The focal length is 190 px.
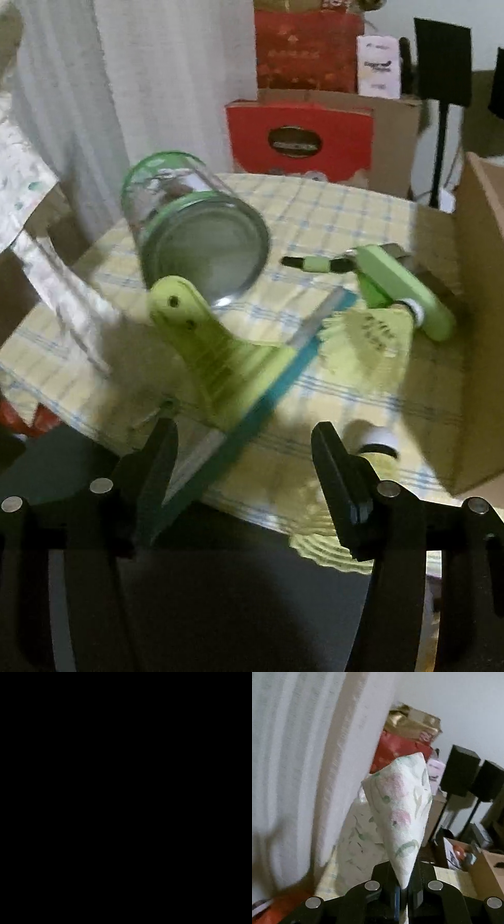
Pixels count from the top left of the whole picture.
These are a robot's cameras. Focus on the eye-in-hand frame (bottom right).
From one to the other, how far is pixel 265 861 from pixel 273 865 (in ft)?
0.12

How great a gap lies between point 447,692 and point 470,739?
319 millimetres

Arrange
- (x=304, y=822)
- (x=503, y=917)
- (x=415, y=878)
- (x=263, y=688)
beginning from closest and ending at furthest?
(x=503, y=917) < (x=415, y=878) < (x=263, y=688) < (x=304, y=822)

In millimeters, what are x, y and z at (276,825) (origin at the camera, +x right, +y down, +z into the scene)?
(-211, 55, 350)

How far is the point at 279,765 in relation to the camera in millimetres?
290

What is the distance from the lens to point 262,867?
364 millimetres

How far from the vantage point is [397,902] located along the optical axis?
2.76 inches

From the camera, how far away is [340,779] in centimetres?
37.3

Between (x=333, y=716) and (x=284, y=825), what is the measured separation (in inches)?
9.29

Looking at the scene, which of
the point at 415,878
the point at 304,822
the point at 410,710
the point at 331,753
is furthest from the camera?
the point at 410,710

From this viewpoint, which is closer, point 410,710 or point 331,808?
point 331,808

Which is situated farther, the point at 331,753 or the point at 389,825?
the point at 331,753

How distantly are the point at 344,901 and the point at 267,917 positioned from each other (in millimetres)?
477

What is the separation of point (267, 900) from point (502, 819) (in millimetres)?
1348

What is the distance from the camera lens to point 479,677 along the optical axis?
854 millimetres

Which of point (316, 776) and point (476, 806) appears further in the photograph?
point (476, 806)

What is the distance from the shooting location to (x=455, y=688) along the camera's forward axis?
91.2cm

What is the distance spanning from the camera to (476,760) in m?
0.79

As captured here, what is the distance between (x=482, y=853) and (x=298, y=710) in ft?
1.91

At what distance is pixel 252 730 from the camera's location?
0.719ft

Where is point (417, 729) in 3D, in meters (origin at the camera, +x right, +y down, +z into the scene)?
(0.151, -0.275, 0.712)

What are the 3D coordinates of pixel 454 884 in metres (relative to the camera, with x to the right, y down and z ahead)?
(0.213, 0.246, 0.468)

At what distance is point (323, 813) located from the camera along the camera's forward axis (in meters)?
0.39
